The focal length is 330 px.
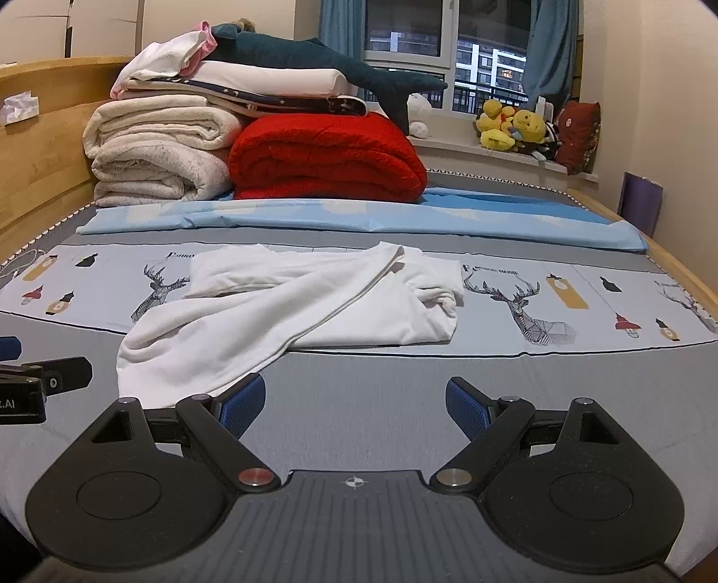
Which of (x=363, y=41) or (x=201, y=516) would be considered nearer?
(x=201, y=516)

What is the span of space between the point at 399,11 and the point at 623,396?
7.608ft

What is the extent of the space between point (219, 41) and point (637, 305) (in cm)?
142.2

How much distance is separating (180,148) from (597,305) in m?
1.130

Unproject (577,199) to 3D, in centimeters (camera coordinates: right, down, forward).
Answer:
(100.3, -44.9, 122.7)

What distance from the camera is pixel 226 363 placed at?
38.8 centimetres

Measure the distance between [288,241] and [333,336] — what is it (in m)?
0.335

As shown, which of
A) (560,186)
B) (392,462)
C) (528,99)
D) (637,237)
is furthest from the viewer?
(528,99)

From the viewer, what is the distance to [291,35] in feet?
3.425

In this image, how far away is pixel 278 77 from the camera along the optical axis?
0.830 metres

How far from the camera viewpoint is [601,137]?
1.128m

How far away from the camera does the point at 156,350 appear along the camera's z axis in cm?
39.4

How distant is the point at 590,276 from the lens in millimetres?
640

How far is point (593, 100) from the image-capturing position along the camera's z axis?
1108mm

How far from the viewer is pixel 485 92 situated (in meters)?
1.791

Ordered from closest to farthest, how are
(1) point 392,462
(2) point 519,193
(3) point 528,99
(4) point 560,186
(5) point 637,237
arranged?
1. (1) point 392,462
2. (5) point 637,237
3. (2) point 519,193
4. (4) point 560,186
5. (3) point 528,99

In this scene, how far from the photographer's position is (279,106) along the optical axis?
34.27 inches

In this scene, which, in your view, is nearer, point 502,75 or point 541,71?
point 541,71

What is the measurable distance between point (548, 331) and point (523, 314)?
55mm

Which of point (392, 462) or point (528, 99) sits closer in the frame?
point (392, 462)

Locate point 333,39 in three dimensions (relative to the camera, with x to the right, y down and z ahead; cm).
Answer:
(-12.2, -145.0, 146.5)

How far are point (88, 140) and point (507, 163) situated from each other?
1.693m

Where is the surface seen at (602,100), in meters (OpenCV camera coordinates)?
(1.157, -0.929, 1.038)
